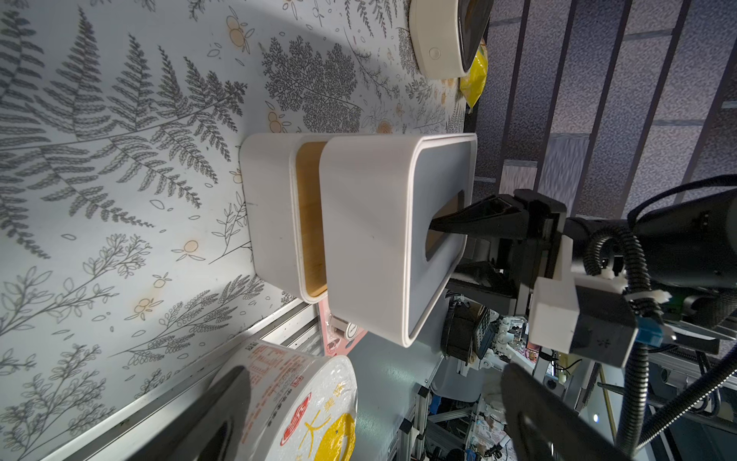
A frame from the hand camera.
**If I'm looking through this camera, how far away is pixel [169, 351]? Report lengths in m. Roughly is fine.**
0.18 m

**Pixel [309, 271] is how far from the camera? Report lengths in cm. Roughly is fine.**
20 cm

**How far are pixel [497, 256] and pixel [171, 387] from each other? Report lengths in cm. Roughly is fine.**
29 cm

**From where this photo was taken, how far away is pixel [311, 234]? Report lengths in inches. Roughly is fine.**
8 in

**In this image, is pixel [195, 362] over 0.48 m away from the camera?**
No

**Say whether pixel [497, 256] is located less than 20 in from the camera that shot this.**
Yes

